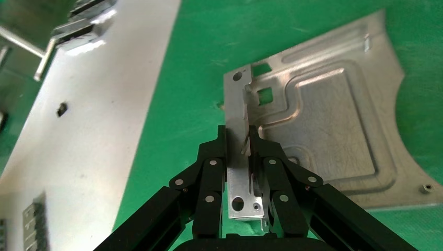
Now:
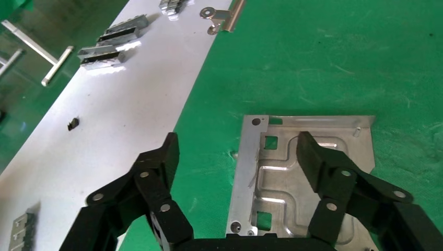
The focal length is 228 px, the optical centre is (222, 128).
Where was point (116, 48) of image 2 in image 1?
[92, 22]
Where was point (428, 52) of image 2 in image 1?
out of view
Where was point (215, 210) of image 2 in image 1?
hidden
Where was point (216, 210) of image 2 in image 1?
hidden
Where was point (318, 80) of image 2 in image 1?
[311, 2]
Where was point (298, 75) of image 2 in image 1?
[286, 1]
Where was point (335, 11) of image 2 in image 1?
out of view
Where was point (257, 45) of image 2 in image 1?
out of view
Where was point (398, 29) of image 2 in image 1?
out of view
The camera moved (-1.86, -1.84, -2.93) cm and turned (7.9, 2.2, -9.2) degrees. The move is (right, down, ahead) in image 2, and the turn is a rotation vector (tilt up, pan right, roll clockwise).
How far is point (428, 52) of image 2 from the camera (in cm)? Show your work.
Match in image 1: out of view, so can't triangulate
Depth: about 23.0 cm
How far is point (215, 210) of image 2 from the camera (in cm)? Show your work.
Match in image 1: hidden, so can't triangulate
Depth: about 21.0 cm
